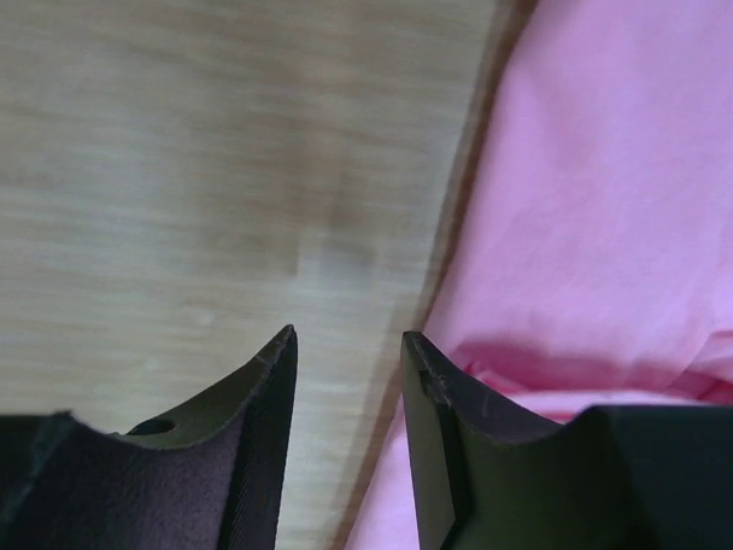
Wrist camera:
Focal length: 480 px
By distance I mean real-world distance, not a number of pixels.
The vector from the spot at 729,141 to the spot at 469,124 has a length of 8.8cm.
The spot at 469,124 lies at roughly 14.8cm from the camera.
Relative to the camera, the spot at 74,46 sits at a depth of 12.7cm.
Between the spot at 29,57 and the spot at 74,46, the distance is 1.3cm.
Measured in 3D, the distance from the spot at 210,355 to the spot at 286,126 is 9.2cm.
The range from the camera to the spot at 210,355 is 18.1cm.
Checking the spot at 729,141 against the spot at 30,393, the one with less depth is the spot at 729,141.
The z-distance from the camera to the spot at 286,126 is 14.2cm.
